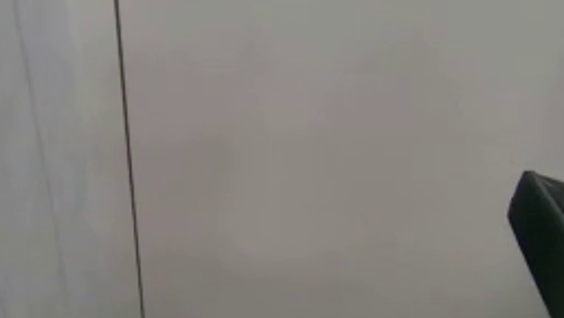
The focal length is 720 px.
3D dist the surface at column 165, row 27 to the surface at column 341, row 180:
19.1 centimeters.
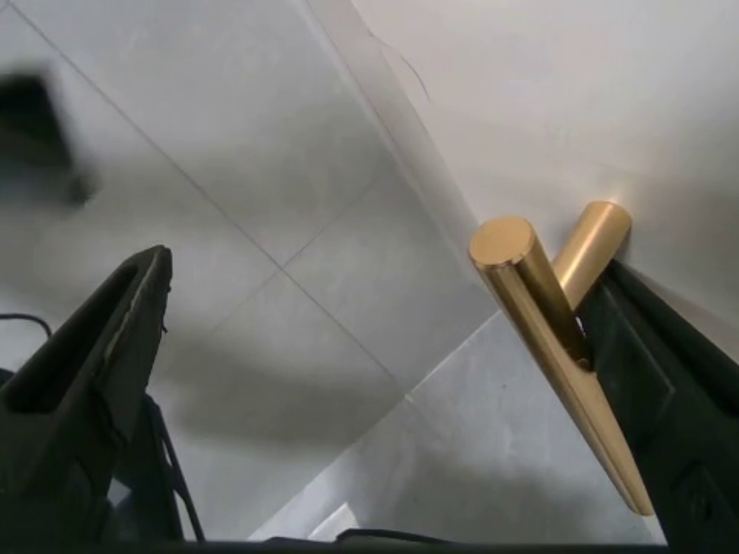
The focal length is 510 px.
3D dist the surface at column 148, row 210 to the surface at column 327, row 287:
25.5 centimeters.
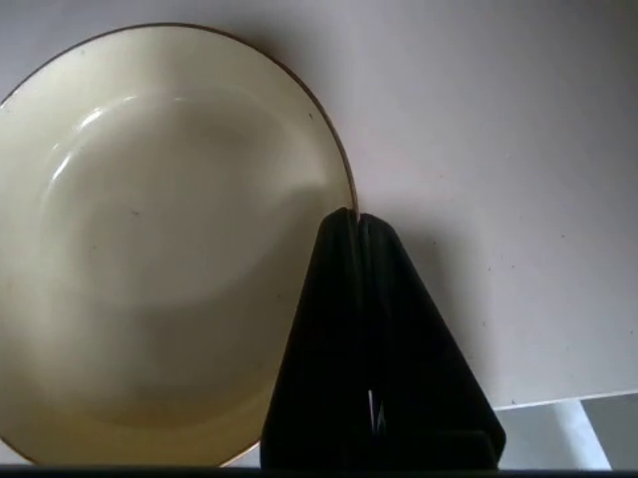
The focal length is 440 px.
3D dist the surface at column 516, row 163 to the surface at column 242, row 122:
10.9 centimeters.
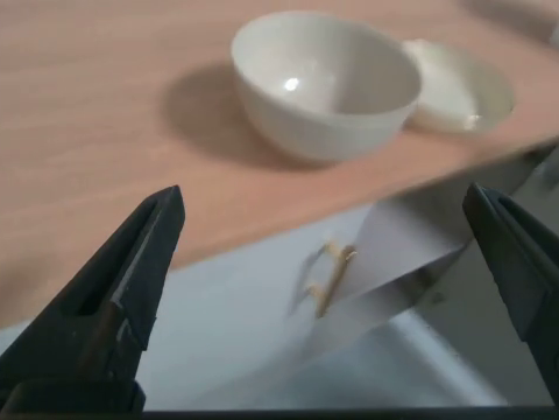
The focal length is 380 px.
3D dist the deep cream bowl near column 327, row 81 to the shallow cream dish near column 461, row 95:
17.2 centimeters.
